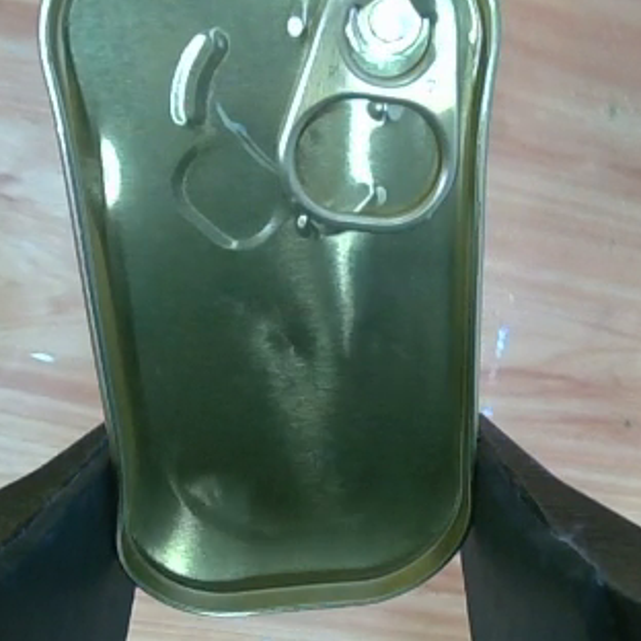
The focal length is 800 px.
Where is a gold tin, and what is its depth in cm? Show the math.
Position in the image: (270, 64)
Endpoints: (81, 252), (479, 252)
Span in the image = 479 - 81 = 398 px
True span ≈ 5.3 cm
Distance from the camera = focal length × true span / span in the image = 800 × 5.3 / 398 = 10.7 cm
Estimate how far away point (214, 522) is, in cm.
11.6
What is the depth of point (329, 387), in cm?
11.2
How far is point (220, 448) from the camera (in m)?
0.113
